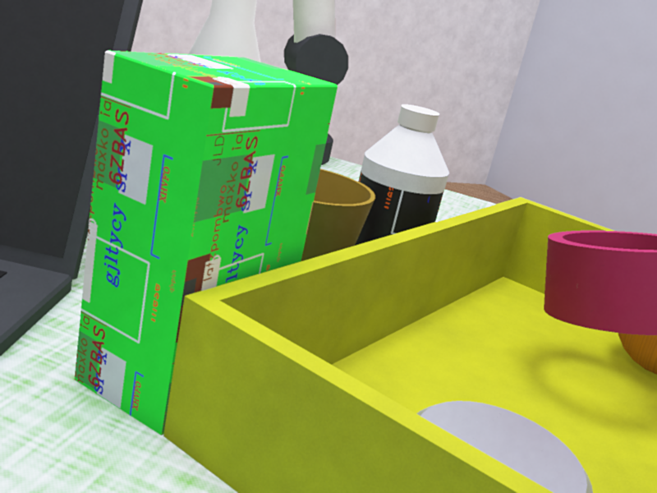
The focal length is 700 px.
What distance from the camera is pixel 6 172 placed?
0.441 metres

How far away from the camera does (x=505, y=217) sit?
1.895 ft

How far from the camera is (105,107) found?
1.007 feet

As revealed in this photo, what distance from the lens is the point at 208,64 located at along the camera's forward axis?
32.5 centimetres

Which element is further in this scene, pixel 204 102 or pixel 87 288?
pixel 87 288

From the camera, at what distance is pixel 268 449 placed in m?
0.291

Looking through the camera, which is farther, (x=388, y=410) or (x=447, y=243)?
(x=447, y=243)

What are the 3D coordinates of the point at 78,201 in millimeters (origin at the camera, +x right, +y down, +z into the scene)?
(-158, -28, 441)

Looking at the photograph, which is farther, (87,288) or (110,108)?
(87,288)

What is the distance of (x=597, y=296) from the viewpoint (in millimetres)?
407

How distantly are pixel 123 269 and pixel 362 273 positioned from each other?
0.475 ft

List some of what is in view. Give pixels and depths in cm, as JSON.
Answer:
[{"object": "box", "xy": [188, 204], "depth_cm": 29.3}]

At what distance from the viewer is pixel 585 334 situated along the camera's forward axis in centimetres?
54.8

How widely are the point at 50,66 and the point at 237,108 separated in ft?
0.700

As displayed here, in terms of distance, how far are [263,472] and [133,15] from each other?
0.990 feet

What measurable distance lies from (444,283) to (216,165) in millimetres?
274

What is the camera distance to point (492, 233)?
567 millimetres

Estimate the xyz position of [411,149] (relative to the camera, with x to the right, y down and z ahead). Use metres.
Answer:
(0.063, -0.073, 0.525)
